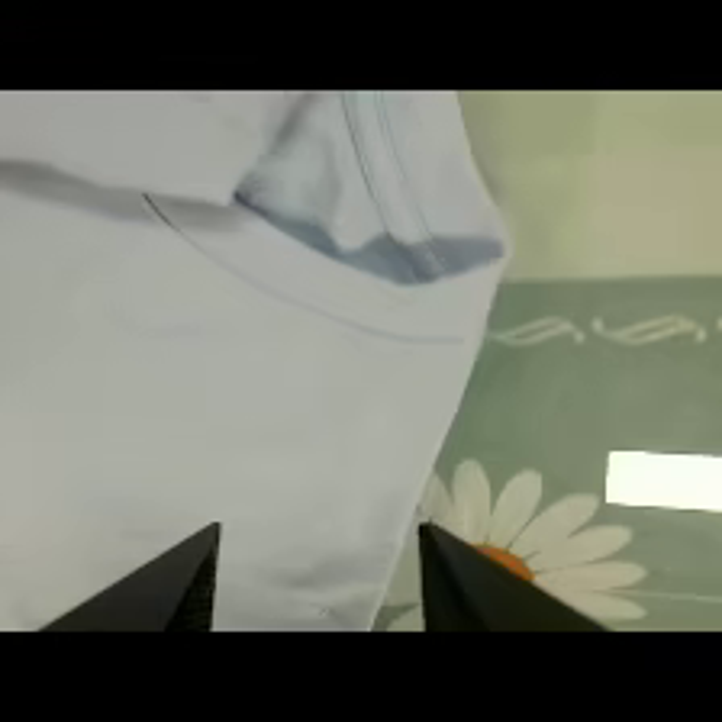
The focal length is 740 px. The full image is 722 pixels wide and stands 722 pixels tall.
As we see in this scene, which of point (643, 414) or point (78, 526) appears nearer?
point (643, 414)

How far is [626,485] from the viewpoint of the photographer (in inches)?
10.85

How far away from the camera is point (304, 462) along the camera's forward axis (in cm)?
31.3

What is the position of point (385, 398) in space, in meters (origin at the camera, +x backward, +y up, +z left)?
(-0.287, 0.001, -0.028)

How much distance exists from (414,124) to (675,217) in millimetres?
86

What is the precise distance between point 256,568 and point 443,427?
0.406 ft

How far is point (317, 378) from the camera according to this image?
0.956 ft

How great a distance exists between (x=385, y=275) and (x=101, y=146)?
111 millimetres

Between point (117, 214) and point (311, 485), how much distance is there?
0.443 ft

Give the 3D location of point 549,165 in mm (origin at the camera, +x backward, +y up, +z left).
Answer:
(-229, 73, -73)

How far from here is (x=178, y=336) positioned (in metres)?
0.299

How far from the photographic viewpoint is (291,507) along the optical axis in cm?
32.7

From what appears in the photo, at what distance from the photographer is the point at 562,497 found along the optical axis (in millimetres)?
286

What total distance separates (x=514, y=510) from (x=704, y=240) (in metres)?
0.121

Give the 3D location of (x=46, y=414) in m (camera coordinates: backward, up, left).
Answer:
(-0.338, -0.006, 0.122)

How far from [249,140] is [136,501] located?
0.590 feet

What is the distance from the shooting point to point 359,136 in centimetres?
23.9

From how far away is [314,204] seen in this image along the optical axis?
0.835 ft

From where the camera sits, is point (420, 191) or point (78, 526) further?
point (78, 526)

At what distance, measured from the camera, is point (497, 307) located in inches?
10.10
